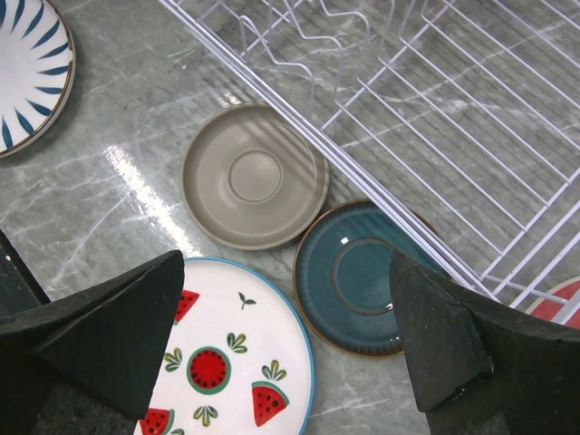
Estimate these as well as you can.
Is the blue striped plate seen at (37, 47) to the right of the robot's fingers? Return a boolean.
False
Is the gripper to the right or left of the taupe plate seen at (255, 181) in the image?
Right.
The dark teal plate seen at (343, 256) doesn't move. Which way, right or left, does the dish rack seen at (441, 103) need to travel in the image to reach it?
Left.
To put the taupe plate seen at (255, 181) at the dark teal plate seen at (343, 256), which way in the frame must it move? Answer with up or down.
Down.
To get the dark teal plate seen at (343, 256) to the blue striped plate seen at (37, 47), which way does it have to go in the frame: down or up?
Up.
